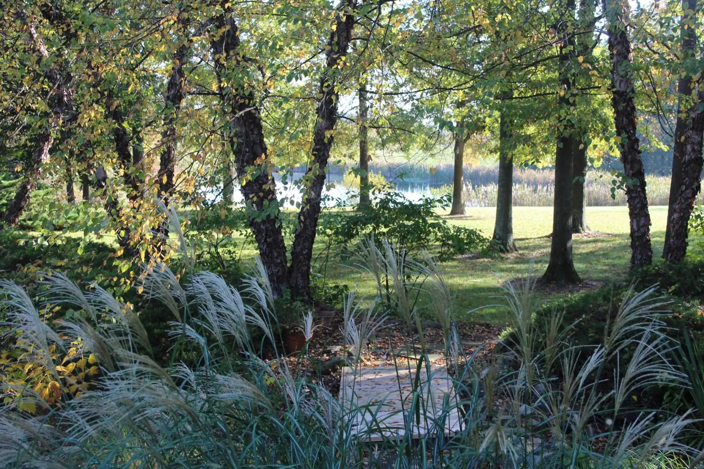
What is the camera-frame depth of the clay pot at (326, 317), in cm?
696.9
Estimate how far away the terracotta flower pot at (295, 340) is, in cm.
637.5
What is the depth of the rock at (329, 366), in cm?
593.4
